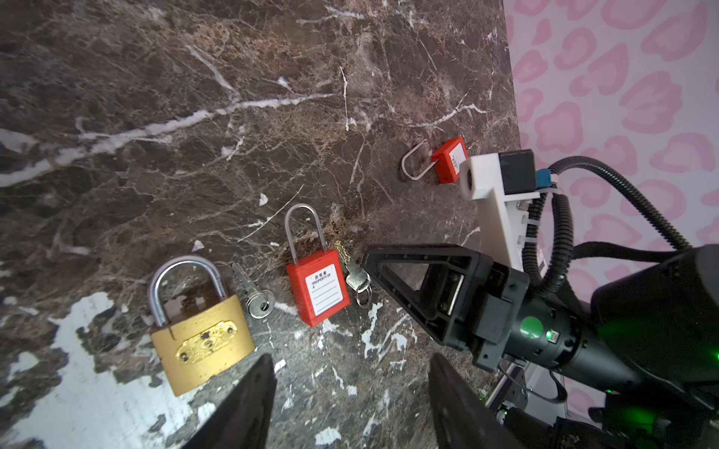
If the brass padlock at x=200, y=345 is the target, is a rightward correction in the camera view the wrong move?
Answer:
yes
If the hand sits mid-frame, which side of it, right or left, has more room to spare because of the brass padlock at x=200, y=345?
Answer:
right
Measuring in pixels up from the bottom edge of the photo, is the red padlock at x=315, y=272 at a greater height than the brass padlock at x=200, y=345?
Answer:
yes
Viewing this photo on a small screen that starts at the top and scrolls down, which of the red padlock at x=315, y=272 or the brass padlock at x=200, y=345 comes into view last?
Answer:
the brass padlock
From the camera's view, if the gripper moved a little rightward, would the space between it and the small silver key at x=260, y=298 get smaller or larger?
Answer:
larger
